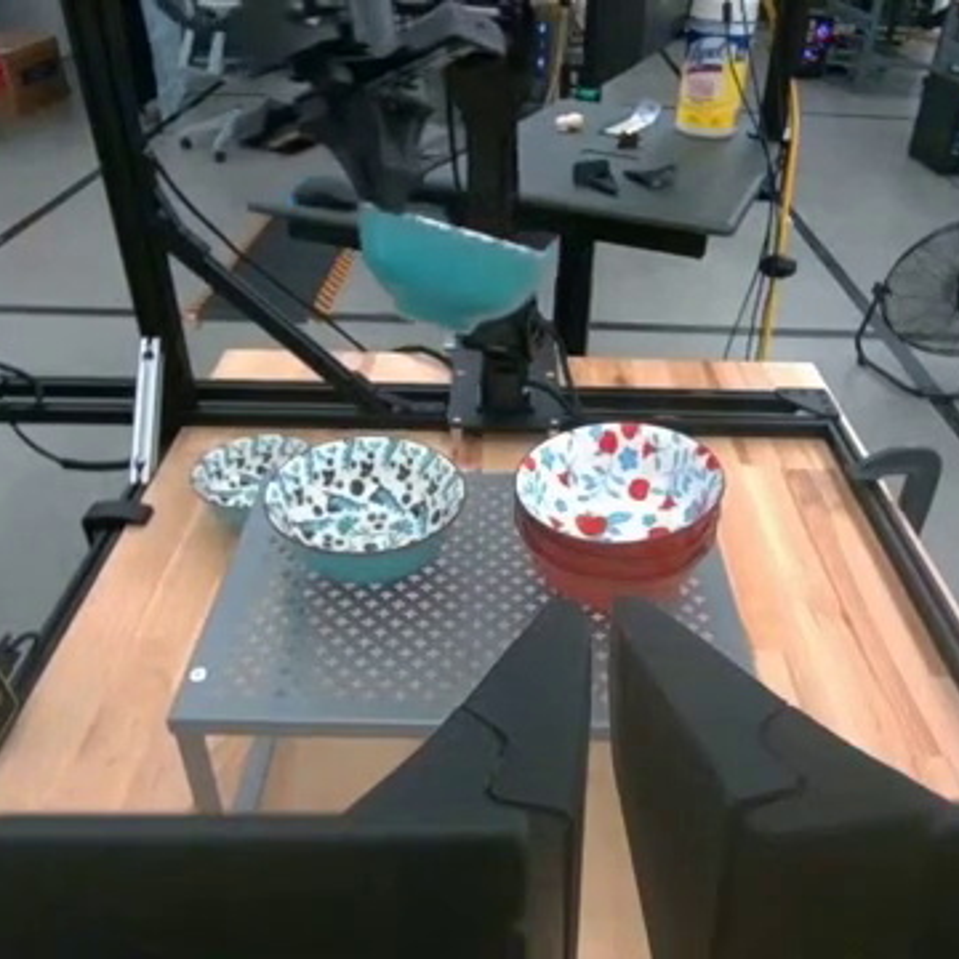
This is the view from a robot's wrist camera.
To reach the blue-green bowl at pixel (368, 494), the hand has to go left.
Measured along the approach axis, the fingertips are short of the blue-green bowl at pixel (368, 494) by 40.1 centimetres.
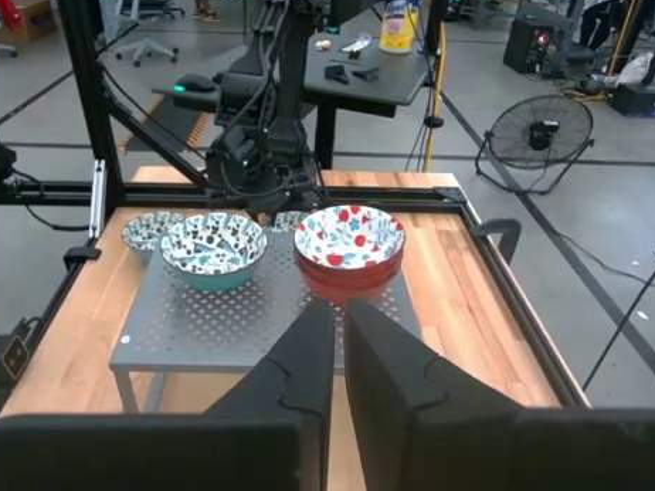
To reach the blue-green bowl at pixel (216, 243), the hand has to go left.
Measured along the approach axis, the fingertips are short of the blue-green bowl at pixel (216, 243) by 41.4 centimetres.
